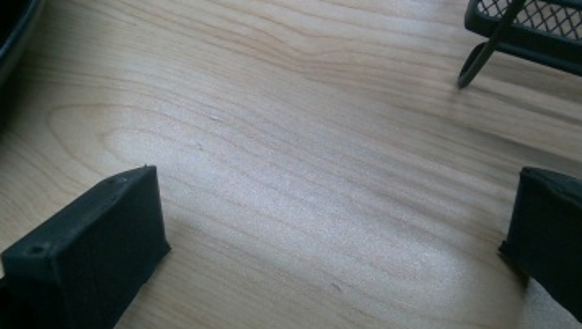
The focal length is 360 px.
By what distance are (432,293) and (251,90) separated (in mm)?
82

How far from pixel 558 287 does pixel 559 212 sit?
0.051 feet

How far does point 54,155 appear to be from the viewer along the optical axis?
111 mm

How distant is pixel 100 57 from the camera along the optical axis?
12.8 centimetres

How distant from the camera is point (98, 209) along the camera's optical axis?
0.211ft

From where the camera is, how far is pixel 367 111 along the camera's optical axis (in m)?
0.114

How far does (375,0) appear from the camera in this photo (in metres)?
0.135

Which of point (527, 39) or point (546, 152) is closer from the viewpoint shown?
point (527, 39)

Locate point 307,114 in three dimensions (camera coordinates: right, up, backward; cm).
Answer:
(0.5, 1.6, -11.4)

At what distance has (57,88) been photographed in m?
0.122

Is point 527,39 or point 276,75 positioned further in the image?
point 276,75

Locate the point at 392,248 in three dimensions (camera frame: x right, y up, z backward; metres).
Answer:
(0.027, -0.023, -0.095)

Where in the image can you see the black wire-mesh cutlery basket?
(573, 10)

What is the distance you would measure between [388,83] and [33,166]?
115 millimetres

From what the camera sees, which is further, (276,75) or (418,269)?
(276,75)

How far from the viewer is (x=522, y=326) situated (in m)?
0.085

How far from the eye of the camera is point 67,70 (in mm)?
126
